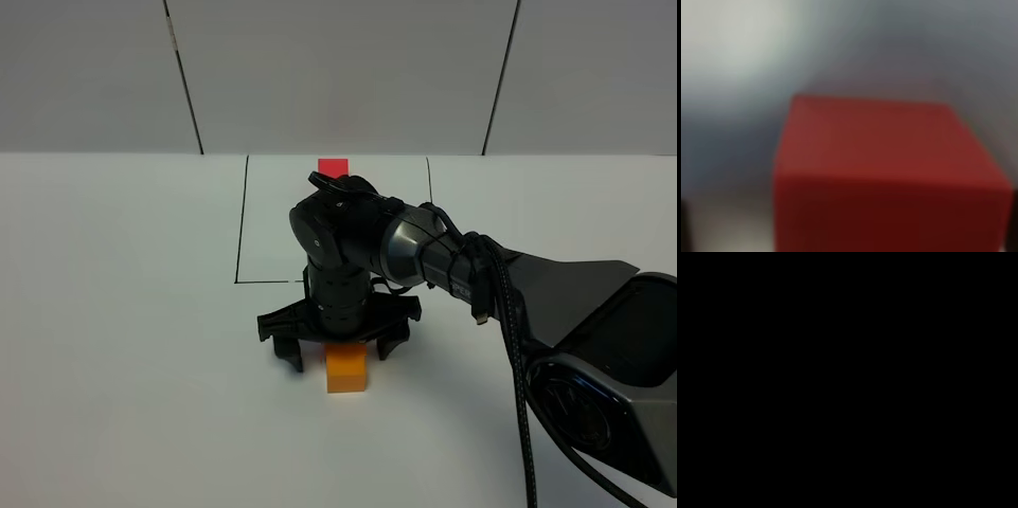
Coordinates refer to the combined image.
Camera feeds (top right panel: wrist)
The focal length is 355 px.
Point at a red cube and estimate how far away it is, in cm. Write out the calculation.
Pixel: (888, 184)
Endpoints: (774, 185), (1010, 185)
Span in the image = 1010 - 774 = 236 px
Real span: about 4.8 cm
Depth = focal length * real span / span in the image = 355 * 4.8 / 236 = 7.2 cm
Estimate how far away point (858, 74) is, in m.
0.10
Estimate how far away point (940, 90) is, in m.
0.10
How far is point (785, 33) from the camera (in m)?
0.10
